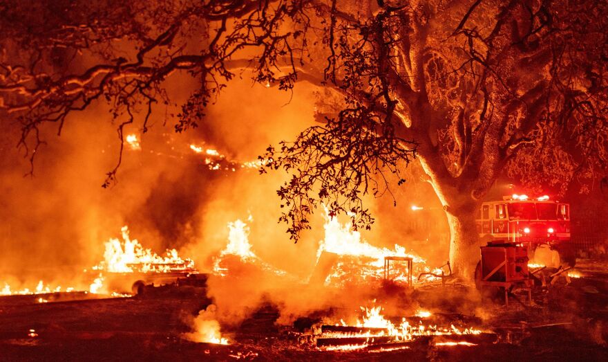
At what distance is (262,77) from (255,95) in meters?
19.6

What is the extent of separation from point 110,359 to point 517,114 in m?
13.8

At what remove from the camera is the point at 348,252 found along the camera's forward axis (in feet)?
64.5

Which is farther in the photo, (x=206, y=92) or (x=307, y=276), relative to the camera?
(x=307, y=276)

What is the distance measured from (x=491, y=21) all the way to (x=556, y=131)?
18.8 feet

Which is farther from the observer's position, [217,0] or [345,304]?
[345,304]

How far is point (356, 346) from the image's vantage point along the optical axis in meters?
8.74

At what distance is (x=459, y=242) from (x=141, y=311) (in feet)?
28.8

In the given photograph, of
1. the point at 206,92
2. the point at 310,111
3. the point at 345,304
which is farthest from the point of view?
the point at 310,111

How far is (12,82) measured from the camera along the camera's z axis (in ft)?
24.8

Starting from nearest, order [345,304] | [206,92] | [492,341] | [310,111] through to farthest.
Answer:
[206,92], [492,341], [345,304], [310,111]

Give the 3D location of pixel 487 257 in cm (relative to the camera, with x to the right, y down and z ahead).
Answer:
(454, 190, 1224)

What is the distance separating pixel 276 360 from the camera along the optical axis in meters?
7.81

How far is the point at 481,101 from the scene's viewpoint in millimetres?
14383

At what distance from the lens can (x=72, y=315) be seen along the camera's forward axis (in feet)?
34.3

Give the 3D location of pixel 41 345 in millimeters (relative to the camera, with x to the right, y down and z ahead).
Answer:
(-4129, 2589, 7789)

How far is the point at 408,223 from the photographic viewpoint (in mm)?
25672

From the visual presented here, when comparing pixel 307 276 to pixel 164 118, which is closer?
pixel 307 276

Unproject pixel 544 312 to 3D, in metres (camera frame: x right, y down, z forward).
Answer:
(5.73, 3.12, 11.77)

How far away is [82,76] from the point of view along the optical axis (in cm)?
666

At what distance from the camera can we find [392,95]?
44.4 feet

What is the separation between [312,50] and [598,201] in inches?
711

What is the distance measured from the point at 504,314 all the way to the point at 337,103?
32.5 feet
